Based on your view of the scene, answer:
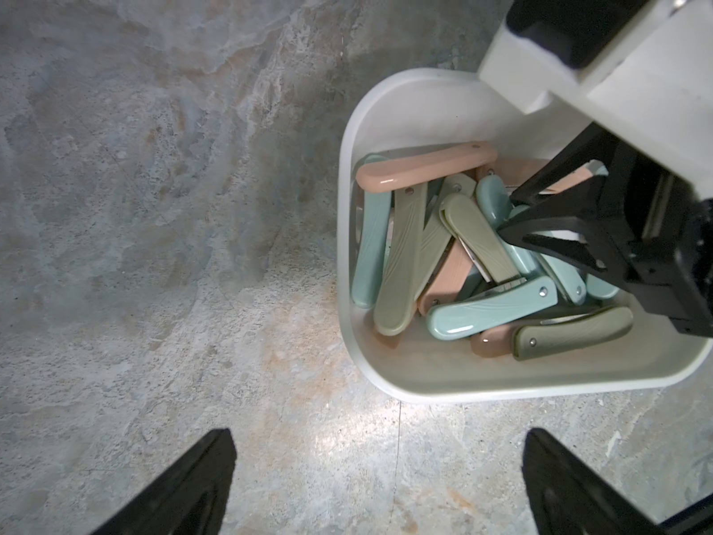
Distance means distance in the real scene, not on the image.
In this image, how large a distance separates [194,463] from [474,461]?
8.58 inches

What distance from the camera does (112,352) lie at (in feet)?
0.642

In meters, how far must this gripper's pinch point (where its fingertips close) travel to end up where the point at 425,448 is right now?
0.154

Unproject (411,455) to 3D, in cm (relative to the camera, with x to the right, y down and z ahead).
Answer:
(4.2, 13.1, 21.8)

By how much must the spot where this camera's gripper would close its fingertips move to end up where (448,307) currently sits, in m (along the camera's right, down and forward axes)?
(0.054, -0.028, 0.096)

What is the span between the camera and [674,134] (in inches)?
3.38

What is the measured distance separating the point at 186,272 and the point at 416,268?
14.9 centimetres

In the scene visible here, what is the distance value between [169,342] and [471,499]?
0.800 feet

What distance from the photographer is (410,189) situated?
0.655ft

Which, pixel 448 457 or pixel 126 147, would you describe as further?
pixel 448 457

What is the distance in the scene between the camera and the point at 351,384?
0.213 metres

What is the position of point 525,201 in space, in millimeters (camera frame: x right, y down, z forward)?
(111, -40, 190)

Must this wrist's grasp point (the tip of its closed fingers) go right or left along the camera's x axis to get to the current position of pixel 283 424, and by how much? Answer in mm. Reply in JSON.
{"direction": "left", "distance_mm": 55}

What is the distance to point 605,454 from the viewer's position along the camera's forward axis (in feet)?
0.780

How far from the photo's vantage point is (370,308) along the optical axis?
0.617ft

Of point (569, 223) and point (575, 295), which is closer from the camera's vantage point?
point (569, 223)

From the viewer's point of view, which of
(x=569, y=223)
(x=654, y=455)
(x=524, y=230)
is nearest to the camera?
(x=569, y=223)

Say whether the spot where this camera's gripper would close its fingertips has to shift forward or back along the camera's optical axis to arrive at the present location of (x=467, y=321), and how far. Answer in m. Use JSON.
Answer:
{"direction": "forward", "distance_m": 0.097}

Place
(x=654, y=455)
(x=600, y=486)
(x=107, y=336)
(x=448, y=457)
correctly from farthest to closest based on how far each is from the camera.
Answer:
(x=654, y=455), (x=448, y=457), (x=107, y=336), (x=600, y=486)

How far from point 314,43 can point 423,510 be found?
32.6cm

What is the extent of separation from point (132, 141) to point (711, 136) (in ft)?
0.901

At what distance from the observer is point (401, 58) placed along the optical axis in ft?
0.720

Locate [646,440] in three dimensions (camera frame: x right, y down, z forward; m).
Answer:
(0.254, 0.141, 0.243)

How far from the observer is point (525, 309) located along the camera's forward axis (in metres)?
0.201

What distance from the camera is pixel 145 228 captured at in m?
0.199

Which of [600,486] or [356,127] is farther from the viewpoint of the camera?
[356,127]

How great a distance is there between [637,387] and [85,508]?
0.344 metres
